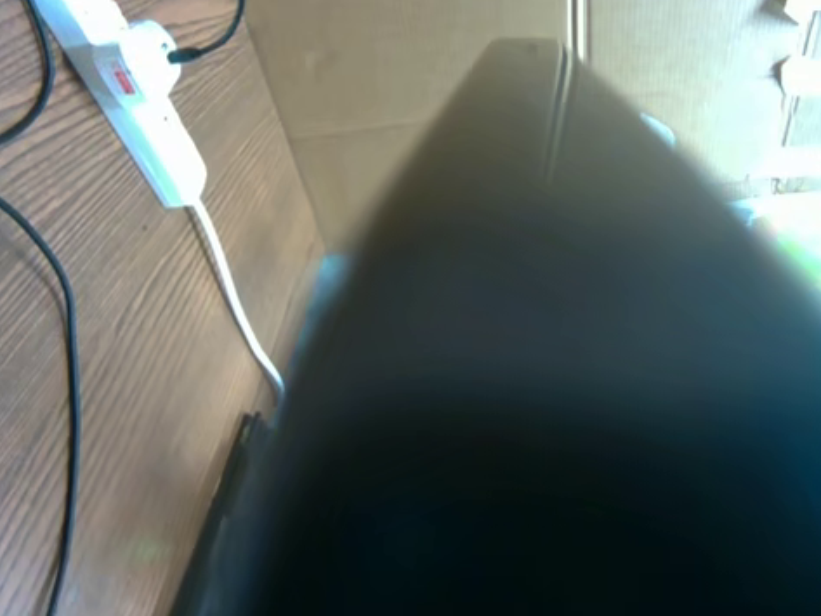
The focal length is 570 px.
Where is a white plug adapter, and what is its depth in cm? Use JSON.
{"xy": [115, 49], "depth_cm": 40.2}
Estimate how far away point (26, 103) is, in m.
0.37
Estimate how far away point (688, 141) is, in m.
0.85
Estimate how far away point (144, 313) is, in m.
0.47
